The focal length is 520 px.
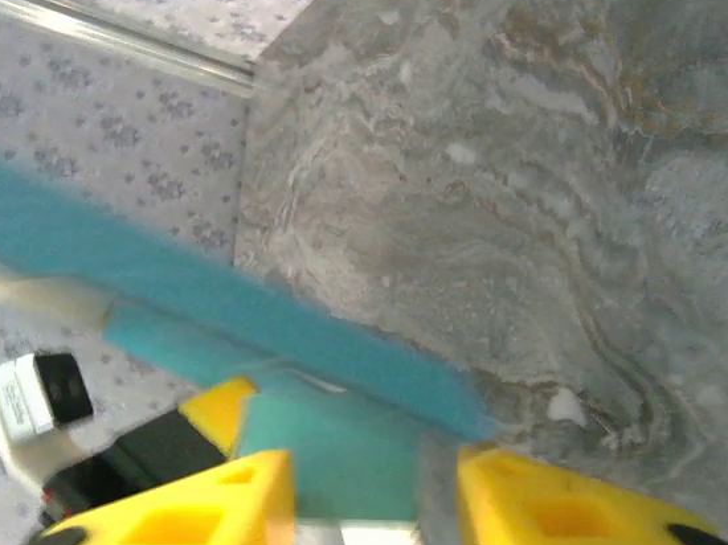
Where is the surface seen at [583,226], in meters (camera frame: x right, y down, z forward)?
(0.114, -0.024, 0.267)

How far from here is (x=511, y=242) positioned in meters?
0.305

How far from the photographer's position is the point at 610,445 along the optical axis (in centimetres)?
23.9

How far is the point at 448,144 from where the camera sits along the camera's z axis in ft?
1.195

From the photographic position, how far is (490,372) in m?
0.306

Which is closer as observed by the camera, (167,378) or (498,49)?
(498,49)

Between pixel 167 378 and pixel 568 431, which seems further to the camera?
pixel 167 378

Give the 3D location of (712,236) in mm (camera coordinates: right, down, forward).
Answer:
(147, -15, 214)

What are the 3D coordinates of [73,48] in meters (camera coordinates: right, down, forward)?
(-0.364, -0.281, 0.648)

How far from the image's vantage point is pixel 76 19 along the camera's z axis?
2.091ft

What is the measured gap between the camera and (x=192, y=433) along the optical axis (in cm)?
25.8

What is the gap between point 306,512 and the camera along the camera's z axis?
9.5cm

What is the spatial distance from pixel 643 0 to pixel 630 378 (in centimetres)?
18.6

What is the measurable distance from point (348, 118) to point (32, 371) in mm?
338

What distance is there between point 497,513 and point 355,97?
461mm

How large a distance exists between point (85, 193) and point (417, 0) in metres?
0.467

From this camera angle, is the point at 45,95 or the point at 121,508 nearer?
the point at 121,508

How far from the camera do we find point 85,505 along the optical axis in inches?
9.00

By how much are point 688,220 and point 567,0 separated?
15.3 cm

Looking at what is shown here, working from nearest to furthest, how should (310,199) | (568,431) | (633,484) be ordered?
(633,484)
(568,431)
(310,199)

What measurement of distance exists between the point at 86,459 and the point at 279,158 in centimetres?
43.4

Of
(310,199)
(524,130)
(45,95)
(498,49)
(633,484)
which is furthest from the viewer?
(45,95)

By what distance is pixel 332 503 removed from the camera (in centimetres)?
9.7
